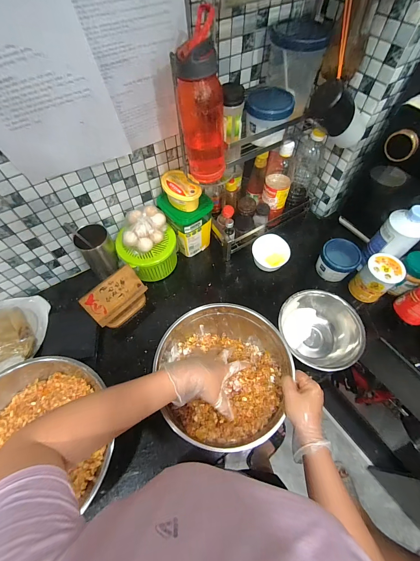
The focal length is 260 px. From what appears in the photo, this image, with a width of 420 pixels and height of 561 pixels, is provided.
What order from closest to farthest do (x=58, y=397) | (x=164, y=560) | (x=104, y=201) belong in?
1. (x=164, y=560)
2. (x=58, y=397)
3. (x=104, y=201)

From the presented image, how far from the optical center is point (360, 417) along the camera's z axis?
1267 mm

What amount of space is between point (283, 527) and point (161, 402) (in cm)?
20.5

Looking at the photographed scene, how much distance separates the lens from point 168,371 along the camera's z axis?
0.398 m

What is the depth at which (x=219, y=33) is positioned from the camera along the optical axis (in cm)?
51.2

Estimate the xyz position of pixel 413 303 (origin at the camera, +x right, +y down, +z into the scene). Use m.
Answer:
(0.481, 0.055, 0.615)

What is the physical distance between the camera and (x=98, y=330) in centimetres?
67.5

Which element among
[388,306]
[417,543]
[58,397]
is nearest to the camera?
[58,397]

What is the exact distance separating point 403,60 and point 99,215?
741 millimetres

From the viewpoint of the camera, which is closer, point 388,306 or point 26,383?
point 26,383

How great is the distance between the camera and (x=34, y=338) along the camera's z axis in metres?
0.632

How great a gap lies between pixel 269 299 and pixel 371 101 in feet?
1.694

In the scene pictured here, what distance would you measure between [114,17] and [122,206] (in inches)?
14.67

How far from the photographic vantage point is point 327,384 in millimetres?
1315

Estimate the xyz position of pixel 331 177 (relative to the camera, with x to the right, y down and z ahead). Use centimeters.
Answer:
(35.8, -30.4, 76.8)

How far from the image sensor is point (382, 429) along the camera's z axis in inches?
47.54

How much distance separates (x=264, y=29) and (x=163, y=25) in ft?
0.847

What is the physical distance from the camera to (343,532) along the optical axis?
0.924 ft

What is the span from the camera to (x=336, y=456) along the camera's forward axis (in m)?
1.243

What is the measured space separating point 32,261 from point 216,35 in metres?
0.658

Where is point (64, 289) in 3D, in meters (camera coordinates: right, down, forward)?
(-0.480, 0.031, 0.860)

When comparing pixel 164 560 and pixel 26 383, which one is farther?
pixel 26 383

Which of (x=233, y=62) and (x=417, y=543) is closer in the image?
(x=233, y=62)
